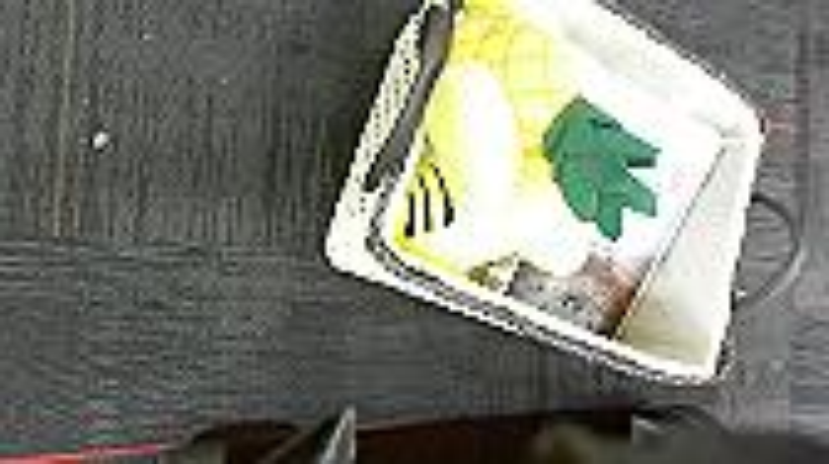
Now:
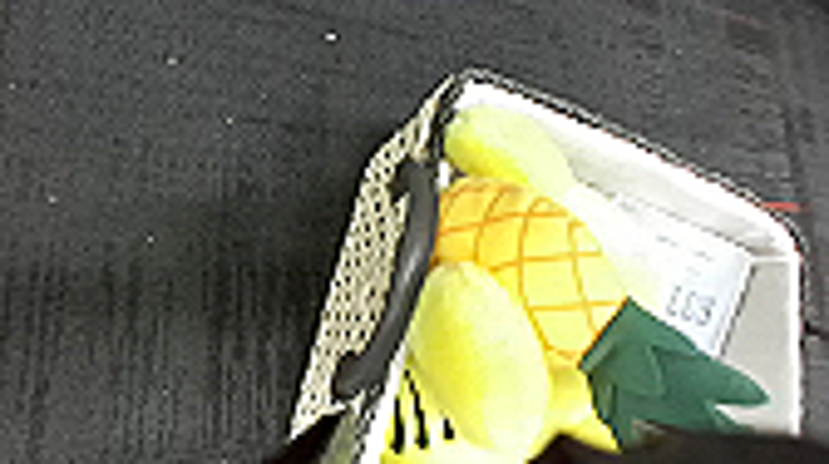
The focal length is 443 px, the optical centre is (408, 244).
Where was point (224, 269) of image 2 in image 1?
[277, 112]
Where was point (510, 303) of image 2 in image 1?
[497, 86]
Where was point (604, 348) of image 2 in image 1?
[558, 126]
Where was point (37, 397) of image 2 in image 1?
[141, 186]
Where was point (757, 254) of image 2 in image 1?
[726, 136]
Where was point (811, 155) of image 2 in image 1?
[821, 81]
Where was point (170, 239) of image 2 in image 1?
[236, 82]
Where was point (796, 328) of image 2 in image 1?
[745, 196]
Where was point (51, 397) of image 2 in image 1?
[153, 187]
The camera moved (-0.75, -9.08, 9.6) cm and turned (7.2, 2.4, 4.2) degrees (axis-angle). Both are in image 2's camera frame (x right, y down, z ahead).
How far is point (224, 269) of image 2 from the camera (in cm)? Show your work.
In image 1: (277, 112)
Lens distortion: small
With the camera's turn undone = (277, 112) rotated by (-7.2, -2.4, -4.2) degrees = (253, 180)
Parallax in y = 180 - 269 = -89 px
Pixels from centre = 180 - 244 = -64 px
Depth = (focal length * move down - pixels from centre * move ahead) / parallax = (443 * (-9.08) - (-64) * 9.6) / (-89) = (-4022.44 - (-614.4)) / (-89) = -3408.04 / (-89) = 38.3 cm
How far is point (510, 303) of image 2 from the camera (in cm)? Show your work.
In image 1: (497, 86)
Lens distortion: small
With the camera's turn undone = (497, 86) rotated by (-7.2, -2.4, -4.2) degrees = (466, 142)
Parallax in y = 142 - 303 = -161 px
Pixels from centre = 142 - 244 = -102 px
Depth = (focal length * move down - pixels from centre * move ahead) / parallax = (443 * (-9.08) - (-102) * 9.6) / (-161) = (-4022.44 - (-979.2)) / (-161) = -3043.24 / (-161) = 18.9 cm
